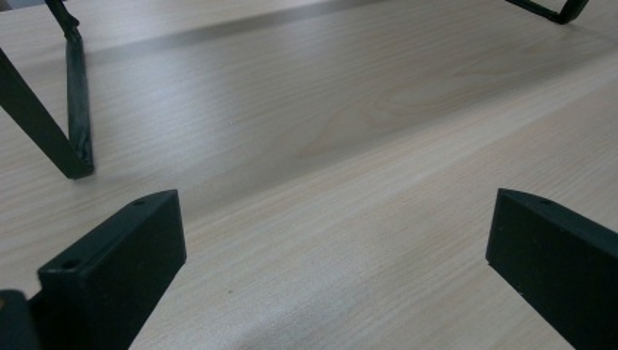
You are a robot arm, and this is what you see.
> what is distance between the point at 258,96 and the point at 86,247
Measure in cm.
19.1 cm
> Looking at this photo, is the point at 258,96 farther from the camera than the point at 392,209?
yep
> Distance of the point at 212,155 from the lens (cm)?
20.1 cm
